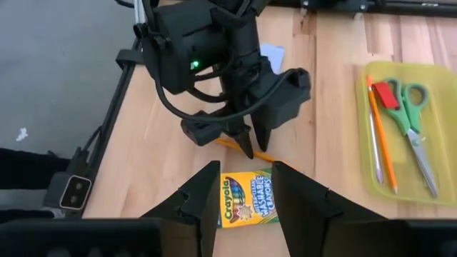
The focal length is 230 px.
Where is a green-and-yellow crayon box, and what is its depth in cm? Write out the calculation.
Location: (248, 209)
Edge pixels: (243, 172), (248, 224)
Size in pixels = √((248 - 243)² + (224 - 172)²) = 52 px
Actual size ≈ 6.9 cm
Distance = focal length × actual size / size in pixels = 230 × 6.9 / 52 = 30.5 cm
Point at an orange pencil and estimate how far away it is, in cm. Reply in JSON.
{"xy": [388, 161], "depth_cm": 34.1}
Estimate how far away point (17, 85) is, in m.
1.422
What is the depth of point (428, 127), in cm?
36.2
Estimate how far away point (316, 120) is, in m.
0.380
